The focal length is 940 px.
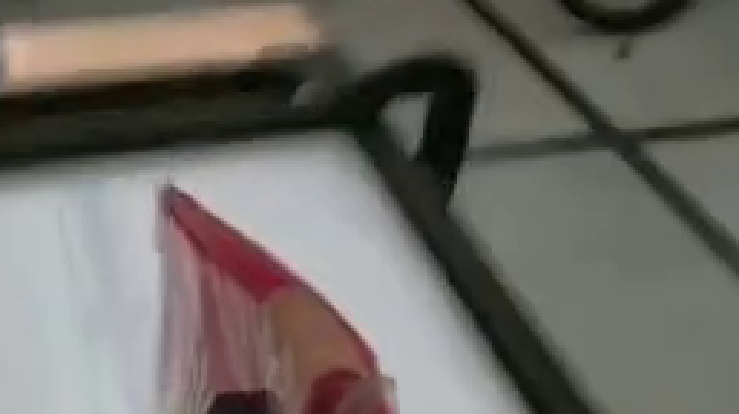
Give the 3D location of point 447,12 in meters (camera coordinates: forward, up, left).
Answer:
(2.696, 0.531, -0.193)

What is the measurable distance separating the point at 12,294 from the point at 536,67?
218.8cm

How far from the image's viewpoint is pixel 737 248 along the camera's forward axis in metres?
1.991

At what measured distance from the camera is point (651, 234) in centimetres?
199.3

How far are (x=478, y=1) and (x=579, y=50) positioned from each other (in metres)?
0.351

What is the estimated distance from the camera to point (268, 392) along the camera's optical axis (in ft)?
0.337

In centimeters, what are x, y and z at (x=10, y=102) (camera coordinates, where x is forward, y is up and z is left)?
(57.1, 6.9, 23.1)

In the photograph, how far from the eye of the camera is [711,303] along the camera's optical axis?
1.844 m

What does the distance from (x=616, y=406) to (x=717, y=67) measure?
130.4cm

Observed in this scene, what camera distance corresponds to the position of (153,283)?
0.479 metres

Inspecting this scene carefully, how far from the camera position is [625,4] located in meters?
2.815

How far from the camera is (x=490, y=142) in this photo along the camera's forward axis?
2205 mm

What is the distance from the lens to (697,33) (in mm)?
2780

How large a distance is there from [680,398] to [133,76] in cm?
128.0

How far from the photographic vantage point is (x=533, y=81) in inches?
96.39

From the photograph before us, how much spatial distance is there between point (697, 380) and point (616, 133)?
76.9 cm

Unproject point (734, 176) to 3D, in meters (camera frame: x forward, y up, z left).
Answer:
(2.206, 0.059, -0.761)

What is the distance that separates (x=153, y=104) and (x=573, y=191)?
1591mm

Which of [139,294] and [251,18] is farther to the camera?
[251,18]
